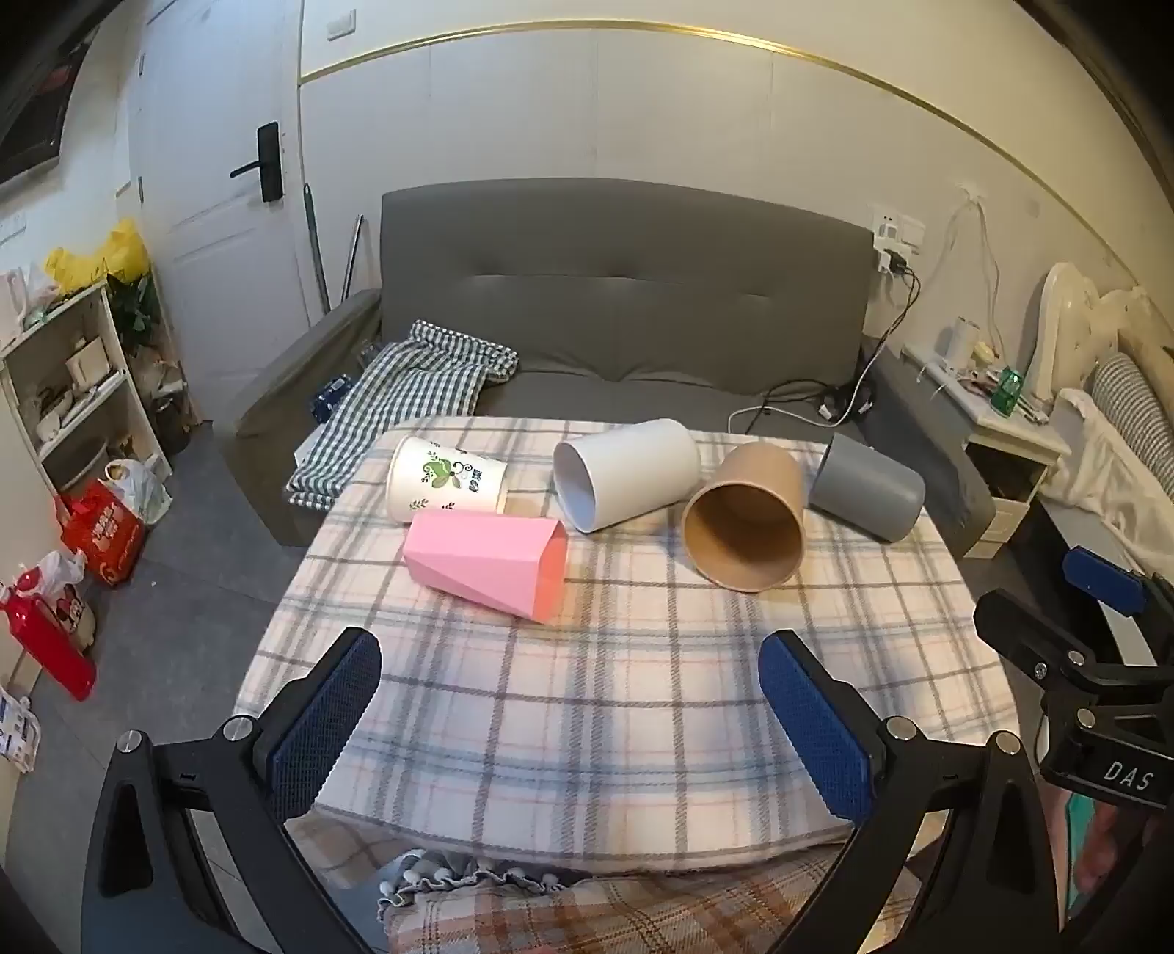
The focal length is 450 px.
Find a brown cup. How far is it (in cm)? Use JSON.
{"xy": [745, 518], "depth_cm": 35.5}
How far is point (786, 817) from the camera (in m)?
0.181
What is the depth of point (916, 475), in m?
0.312
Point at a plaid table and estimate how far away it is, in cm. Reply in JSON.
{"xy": [588, 705], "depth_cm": 24.2}
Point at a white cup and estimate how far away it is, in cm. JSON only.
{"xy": [624, 474], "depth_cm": 31.4}
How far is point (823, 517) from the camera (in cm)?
36.6
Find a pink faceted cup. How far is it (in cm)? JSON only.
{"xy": [489, 566], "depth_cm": 25.6}
